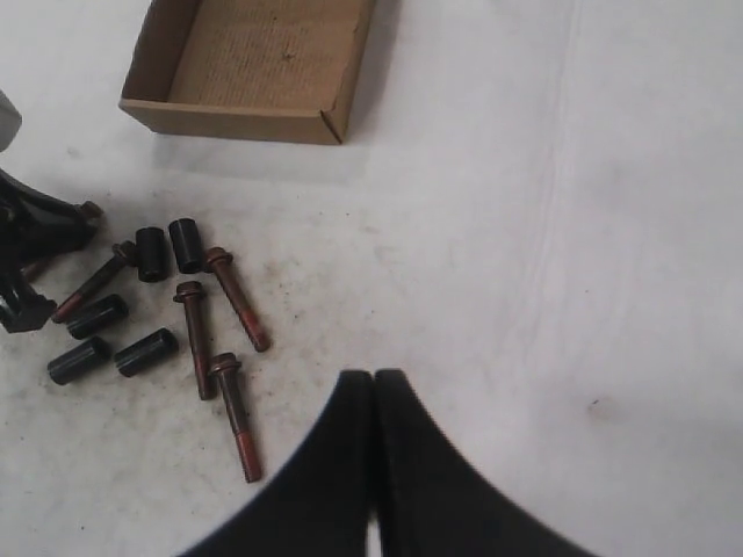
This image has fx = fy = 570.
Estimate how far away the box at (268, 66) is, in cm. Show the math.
Real span ≈ 16.3 cm
Endpoints: (133, 58), (358, 72)
Span in pixels = √((358 - 133)² + (72 - 58)²) = 225 px
Depth = focal length · real span / span in pixels = 570 · 16.3 / 225 = 41.3 cm
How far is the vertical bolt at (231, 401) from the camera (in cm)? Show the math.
Real span ≈ 7.4 cm
Endpoints: (222, 354), (248, 482)
Span in pixels = √((248 - 222)² + (482 - 354)²) = 131 px
Depth = focal length · real span / span in pixels = 570 · 7.4 / 131 = 32.2 cm
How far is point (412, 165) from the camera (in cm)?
36.4
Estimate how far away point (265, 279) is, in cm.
36.4
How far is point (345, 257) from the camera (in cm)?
35.6
